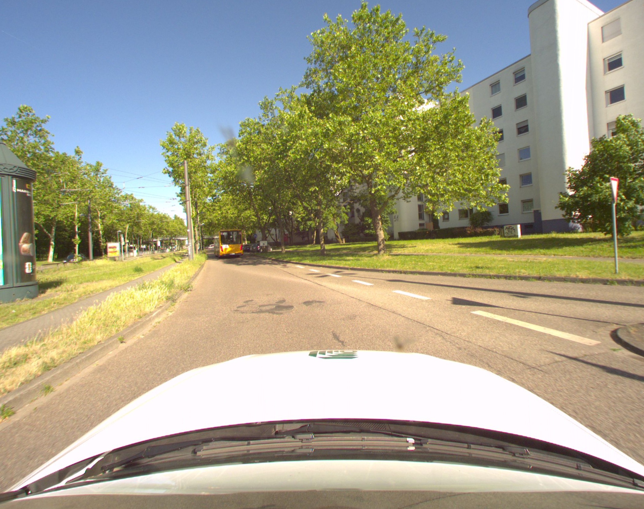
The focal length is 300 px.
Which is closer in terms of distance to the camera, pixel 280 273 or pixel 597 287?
pixel 597 287

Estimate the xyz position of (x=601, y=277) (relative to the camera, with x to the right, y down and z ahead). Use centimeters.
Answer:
(789, 64, 823)

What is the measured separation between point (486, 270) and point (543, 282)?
220 cm

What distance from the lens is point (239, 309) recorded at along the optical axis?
7268 millimetres

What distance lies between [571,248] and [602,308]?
13.3 m

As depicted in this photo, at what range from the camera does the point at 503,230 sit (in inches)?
963

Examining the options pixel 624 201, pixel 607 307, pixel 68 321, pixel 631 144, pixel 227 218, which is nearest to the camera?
pixel 607 307

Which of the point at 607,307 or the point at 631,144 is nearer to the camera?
the point at 607,307

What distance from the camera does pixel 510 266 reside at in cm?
1108

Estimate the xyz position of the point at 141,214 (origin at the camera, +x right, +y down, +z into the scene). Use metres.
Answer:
(-32.39, -7.22, 53.85)

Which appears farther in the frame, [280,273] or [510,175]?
[510,175]

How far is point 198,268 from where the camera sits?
1845 centimetres

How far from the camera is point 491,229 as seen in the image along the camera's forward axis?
29361 millimetres

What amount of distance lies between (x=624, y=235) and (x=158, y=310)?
22858 mm

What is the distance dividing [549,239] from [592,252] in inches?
196

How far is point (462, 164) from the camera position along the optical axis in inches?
722

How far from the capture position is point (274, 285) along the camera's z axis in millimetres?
10887

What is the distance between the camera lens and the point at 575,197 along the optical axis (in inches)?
636

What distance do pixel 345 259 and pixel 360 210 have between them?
40.0 meters

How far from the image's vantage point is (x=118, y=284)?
43.3 feet

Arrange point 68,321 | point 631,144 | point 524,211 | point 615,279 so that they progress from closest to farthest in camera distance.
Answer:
point 68,321 < point 615,279 < point 631,144 < point 524,211

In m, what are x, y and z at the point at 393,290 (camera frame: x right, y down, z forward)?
(2.06, 1.00, 8.51)

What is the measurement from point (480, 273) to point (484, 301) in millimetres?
4409
